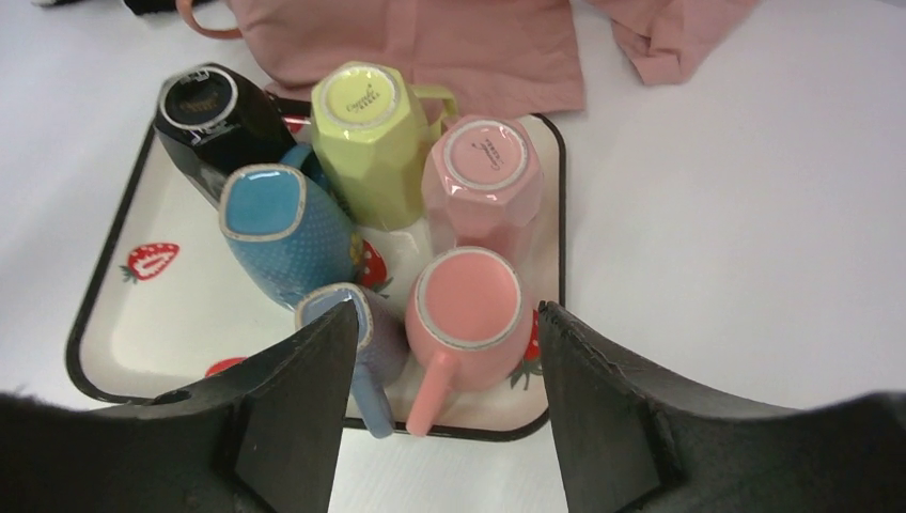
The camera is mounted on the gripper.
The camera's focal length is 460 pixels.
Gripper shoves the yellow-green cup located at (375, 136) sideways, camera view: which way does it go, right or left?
left
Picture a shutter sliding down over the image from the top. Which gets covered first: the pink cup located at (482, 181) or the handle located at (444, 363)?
the pink cup
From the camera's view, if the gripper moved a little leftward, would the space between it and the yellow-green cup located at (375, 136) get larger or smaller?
smaller
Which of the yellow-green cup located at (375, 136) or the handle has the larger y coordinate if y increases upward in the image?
the yellow-green cup
